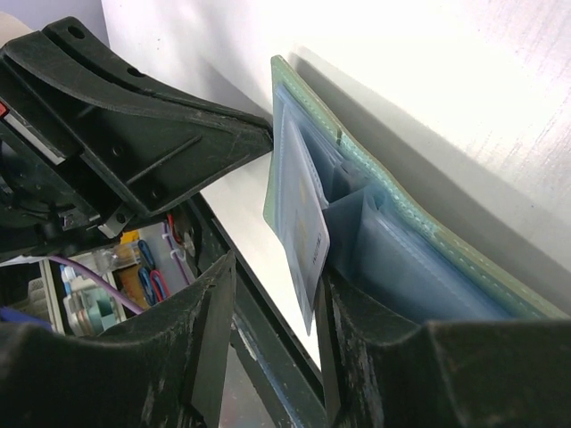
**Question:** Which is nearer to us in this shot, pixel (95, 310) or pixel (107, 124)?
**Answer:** pixel (107, 124)

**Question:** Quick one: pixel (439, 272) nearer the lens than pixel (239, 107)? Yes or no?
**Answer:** yes

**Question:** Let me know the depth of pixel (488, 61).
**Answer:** 8.7 centimetres

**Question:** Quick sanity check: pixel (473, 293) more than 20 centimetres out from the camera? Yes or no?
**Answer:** no

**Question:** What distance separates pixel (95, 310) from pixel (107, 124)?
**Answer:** 235.6 centimetres

